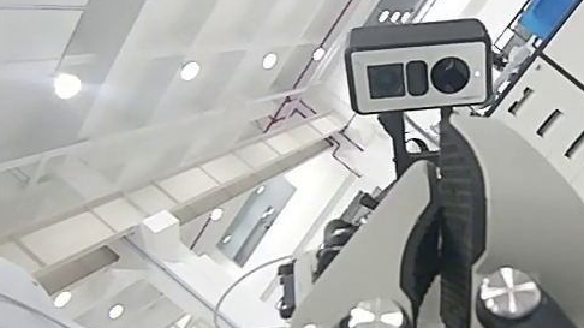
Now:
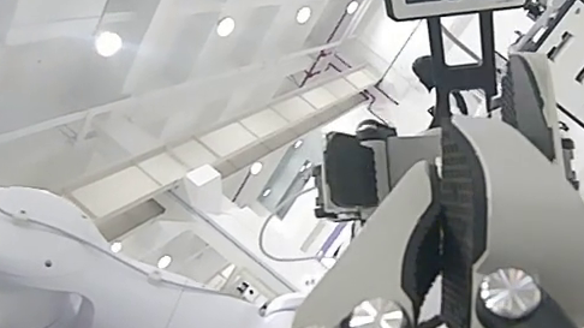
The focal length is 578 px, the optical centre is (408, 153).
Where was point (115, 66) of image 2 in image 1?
[74, 108]
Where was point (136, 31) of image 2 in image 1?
[97, 74]
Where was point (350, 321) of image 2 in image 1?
on the gripper
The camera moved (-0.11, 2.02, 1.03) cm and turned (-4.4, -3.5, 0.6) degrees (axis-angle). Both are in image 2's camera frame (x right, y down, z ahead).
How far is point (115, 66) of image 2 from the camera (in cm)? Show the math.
In image 1: (74, 108)
Lens distortion: too large to triangulate
Estimated depth ≈ 490.7 cm
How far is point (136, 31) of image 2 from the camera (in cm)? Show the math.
In image 1: (97, 74)
Lens distortion: too large to triangulate
Estimated depth ≈ 485.2 cm
